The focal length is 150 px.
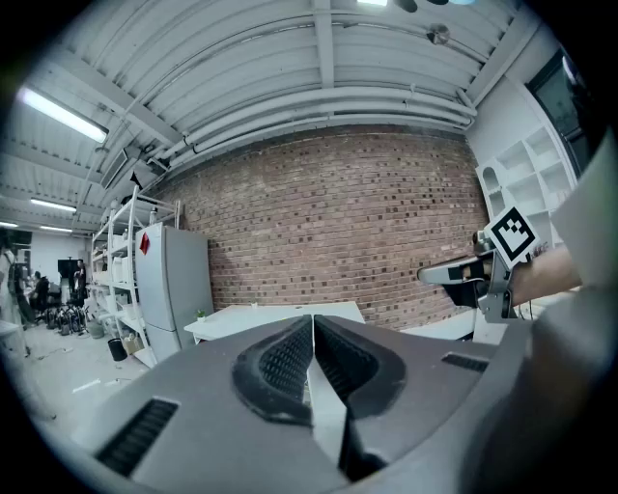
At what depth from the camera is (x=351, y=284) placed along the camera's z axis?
121.8cm

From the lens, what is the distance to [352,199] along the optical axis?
49.37 inches

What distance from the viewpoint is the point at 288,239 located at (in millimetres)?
1305

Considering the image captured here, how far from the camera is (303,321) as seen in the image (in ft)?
0.315

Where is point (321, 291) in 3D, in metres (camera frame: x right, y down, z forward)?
(0.097, 0.404, 1.244)

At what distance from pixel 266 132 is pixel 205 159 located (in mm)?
963

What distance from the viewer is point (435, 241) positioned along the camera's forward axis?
114.1cm

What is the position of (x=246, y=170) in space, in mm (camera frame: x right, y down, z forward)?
(-688, -828, 1403)

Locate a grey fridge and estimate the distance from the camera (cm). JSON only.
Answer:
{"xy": [179, 281], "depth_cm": 93.7}

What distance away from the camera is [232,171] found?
1.427m

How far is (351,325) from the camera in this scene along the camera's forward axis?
88mm

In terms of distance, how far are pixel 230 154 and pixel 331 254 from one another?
1.651 m

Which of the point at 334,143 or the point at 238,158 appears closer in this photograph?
the point at 334,143

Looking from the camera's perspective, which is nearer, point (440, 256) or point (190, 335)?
point (190, 335)

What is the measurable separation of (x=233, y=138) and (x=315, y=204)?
45.97 inches

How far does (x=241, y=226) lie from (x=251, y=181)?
0.479m

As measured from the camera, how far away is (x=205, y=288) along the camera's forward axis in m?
1.225

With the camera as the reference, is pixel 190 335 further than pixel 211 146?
No
